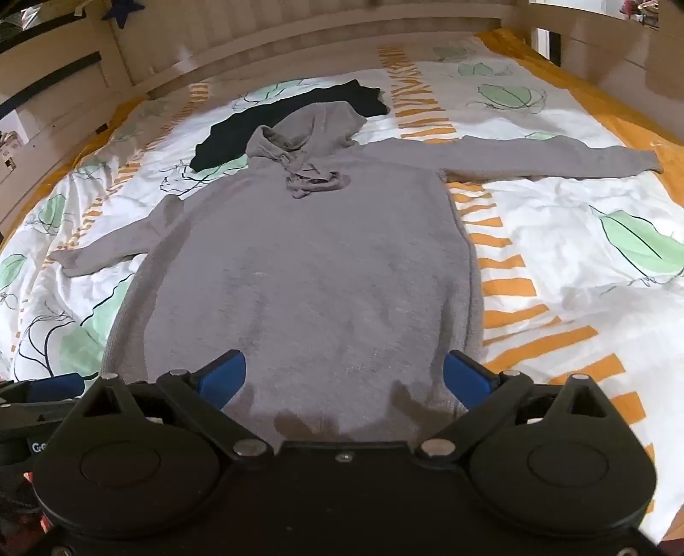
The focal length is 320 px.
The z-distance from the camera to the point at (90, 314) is 37cm.
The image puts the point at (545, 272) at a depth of 26cm.
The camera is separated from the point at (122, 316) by 30cm.
